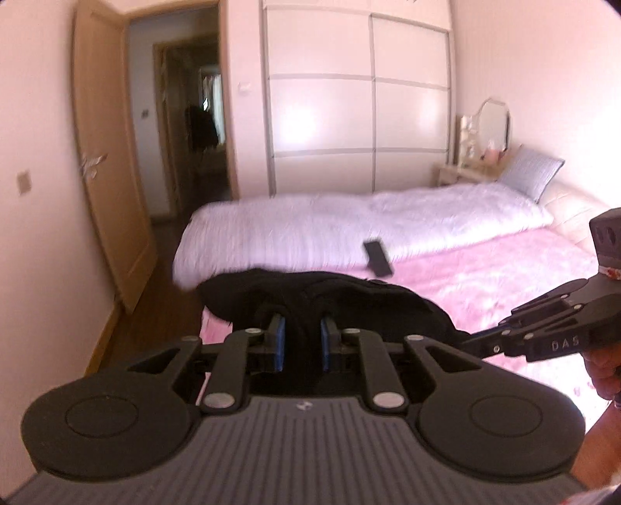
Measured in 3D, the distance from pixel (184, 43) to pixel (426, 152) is 125.0in.
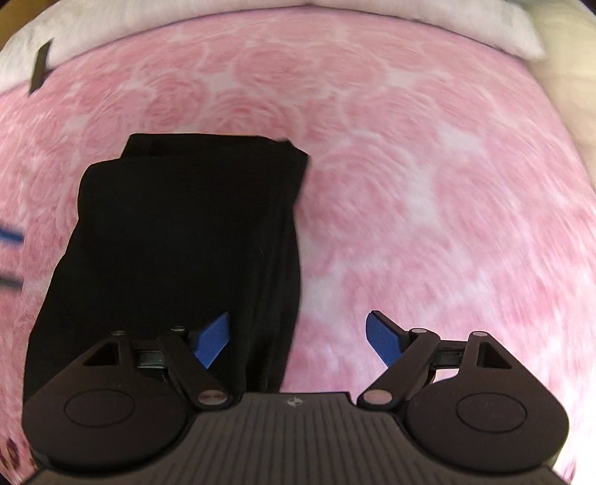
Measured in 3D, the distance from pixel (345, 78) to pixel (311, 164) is 6.7in.
